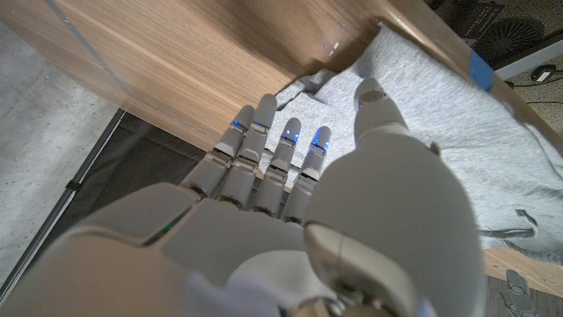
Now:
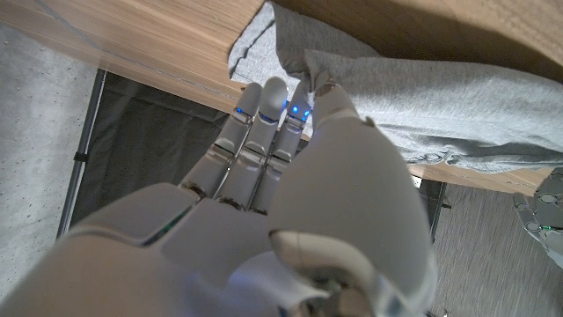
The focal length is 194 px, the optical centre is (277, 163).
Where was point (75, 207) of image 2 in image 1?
[46, 238]
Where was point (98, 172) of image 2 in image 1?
[85, 203]
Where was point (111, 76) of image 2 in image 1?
[128, 116]
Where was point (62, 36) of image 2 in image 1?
[99, 80]
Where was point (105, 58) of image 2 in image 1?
[128, 101]
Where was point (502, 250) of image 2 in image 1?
out of view
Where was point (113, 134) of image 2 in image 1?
[113, 167]
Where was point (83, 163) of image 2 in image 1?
[73, 192]
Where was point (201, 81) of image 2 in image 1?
[213, 133]
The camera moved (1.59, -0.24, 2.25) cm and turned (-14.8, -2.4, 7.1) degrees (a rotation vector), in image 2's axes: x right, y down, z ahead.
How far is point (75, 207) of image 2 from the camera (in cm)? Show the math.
Match in image 1: (46, 238)
Lens distortion: small, but non-square pixels can throw off triangulation
Depth by eye ~ 64.2 cm
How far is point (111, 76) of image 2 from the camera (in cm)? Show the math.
Match in image 1: (128, 116)
Lens distortion: small, but non-square pixels can throw off triangulation
Depth by eye ~ 65.0 cm
